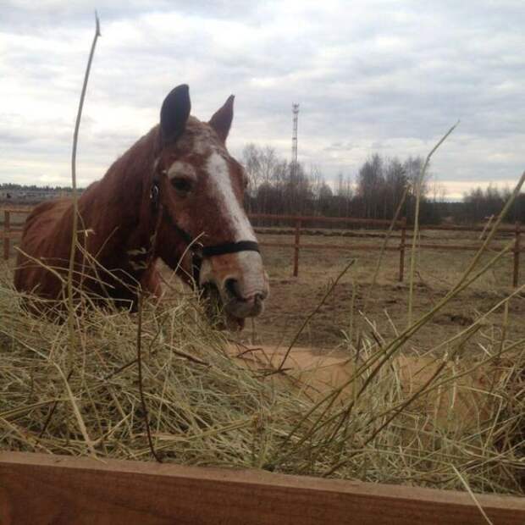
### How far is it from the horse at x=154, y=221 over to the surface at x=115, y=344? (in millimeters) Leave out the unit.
1001

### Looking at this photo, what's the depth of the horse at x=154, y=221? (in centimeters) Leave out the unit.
278.7

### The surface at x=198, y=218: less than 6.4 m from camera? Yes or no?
yes

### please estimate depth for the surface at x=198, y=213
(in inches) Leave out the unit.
104.0

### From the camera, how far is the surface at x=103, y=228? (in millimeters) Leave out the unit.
2821

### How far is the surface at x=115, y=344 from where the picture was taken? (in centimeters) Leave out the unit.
184.3

